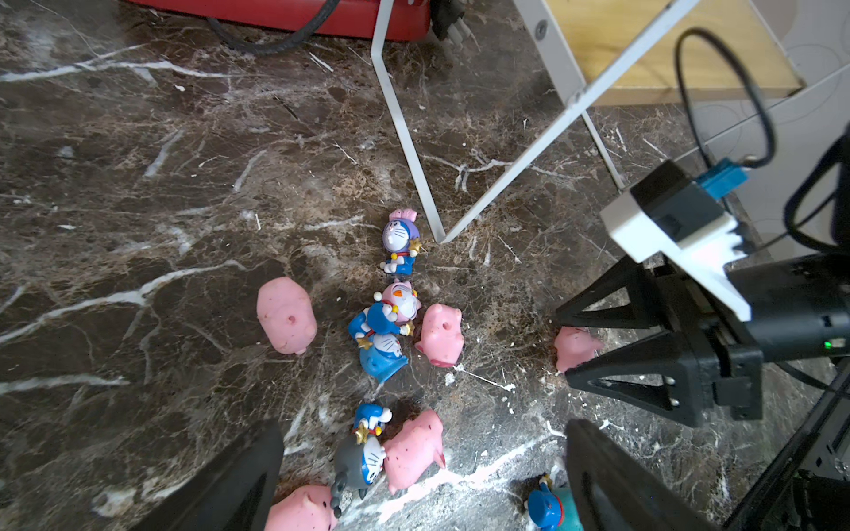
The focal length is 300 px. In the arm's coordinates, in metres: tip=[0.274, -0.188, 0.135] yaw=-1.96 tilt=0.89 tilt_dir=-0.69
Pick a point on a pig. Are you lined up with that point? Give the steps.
Pig: at (414, 450)
Where the gripper would land if lowered vertically: (363, 409)
Gap right in the picture ≈ 0.032 m
Gap up in the picture ≈ -0.022 m
Picture right, in the arm's axes = (cos(yaw), sin(yaw)) = (cos(-1.96), sin(-1.96)) = (-0.379, -0.925)
Picture up, in the arm's axes = (-sin(yaw), cos(yaw)) = (0.925, -0.379)
Move = gap right × picture right + gap up × picture up = 0.032 × (-0.379, -0.925) + (-0.022) × (0.925, -0.379) = (-0.032, -0.021) m
New position = tip + move = (0.274, -0.188) + (-0.032, -0.021) = (0.242, -0.209) m
Distance to move = √((-0.032)² + (-0.021)²) = 0.038 m
Lined up (within 0.02 m)? 0.038 ≥ 0.02, so no
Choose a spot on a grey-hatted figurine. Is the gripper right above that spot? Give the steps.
Grey-hatted figurine: at (361, 462)
Where the gripper would land if lowered vertically: (363, 409)
Gap right in the picture ≈ -0.002 m
Gap up in the picture ≈ -0.025 m
Picture right, in the arm's axes = (cos(yaw), sin(yaw)) = (cos(-1.96), sin(-1.96)) = (-0.379, -0.925)
Picture up, in the arm's axes = (-sin(yaw), cos(yaw)) = (0.925, -0.379)
Move = gap right × picture right + gap up × picture up = -0.002 × (-0.379, -0.925) + (-0.025) × (0.925, -0.379) = (-0.022, 0.011) m
New position = tip + move = (0.274, -0.188) + (-0.022, 0.011) = (0.252, -0.177) m
Distance to move = √((-0.022)² + 0.011²) = 0.025 m
Lined up (within 0.02 m)? 0.025 ≥ 0.02, so no
